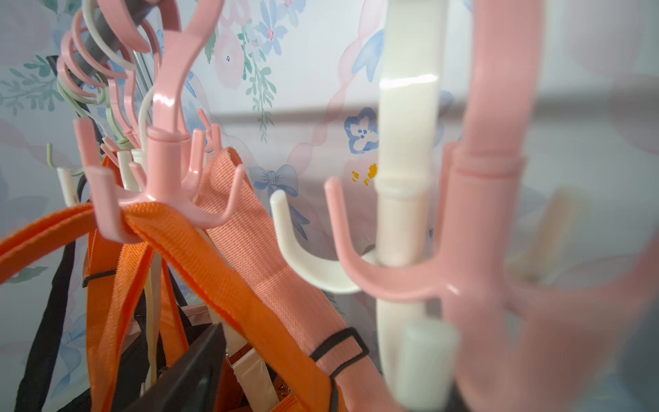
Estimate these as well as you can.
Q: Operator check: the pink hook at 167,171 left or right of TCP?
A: left
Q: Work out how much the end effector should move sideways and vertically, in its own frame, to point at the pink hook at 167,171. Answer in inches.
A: 2.4 left, 2.3 up
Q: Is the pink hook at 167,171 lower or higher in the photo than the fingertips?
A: higher
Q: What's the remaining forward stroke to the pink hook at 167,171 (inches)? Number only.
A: 1.0
